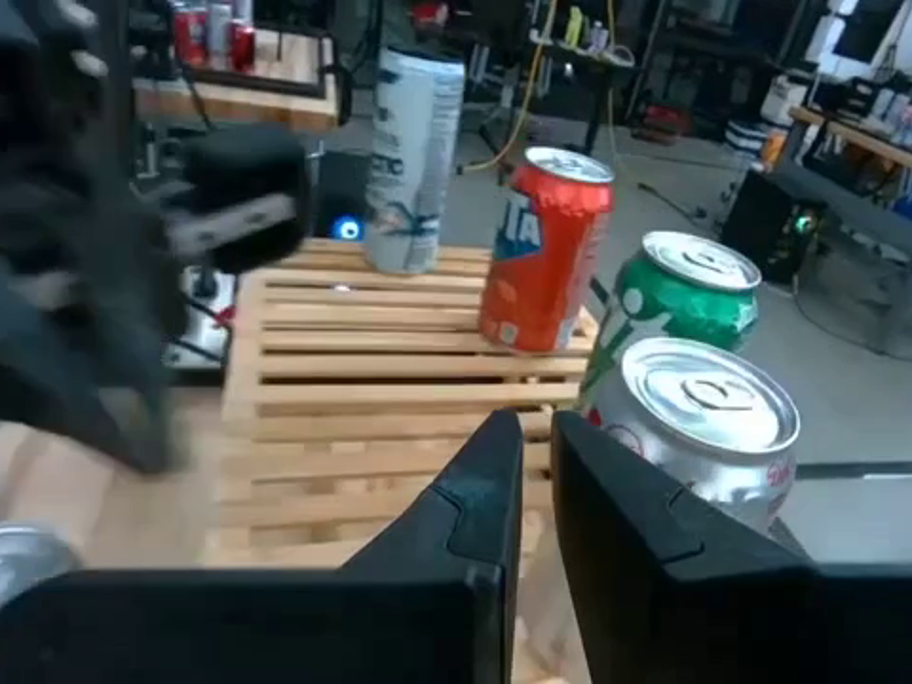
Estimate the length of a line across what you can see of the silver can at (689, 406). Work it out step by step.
Actual size ~ 6.3 cm
Opposite edges: (621, 361), (793, 475)
Apparent size = sqrt((793 - 621)**2 + (475 - 361)**2) = 206 px
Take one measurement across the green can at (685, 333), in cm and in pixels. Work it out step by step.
Actual size ~ 5.8 cm
Opposite edges: (606, 309), (735, 349)
Apparent size = sqrt((735 - 606)**2 + (349 - 309)**2) = 135 px
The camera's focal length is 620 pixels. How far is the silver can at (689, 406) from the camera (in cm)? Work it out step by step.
Distance = focal length * actual size / apparent size = 620 * 6.3 / 206 = 19.0 cm
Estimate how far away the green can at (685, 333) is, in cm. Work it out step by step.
Distance = focal length * actual size / apparent size = 620 * 5.8 / 135 = 26.6 cm
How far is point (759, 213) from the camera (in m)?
3.342
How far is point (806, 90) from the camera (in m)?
3.683
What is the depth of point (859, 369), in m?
2.710
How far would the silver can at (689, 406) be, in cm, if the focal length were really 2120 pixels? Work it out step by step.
Distance = focal length * actual size / apparent size = 2120 * 6.3 / 206 = 64.8 cm
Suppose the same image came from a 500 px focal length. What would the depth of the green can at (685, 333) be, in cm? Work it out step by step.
Distance = focal length * actual size / apparent size = 500 * 5.8 / 135 = 21.5 cm
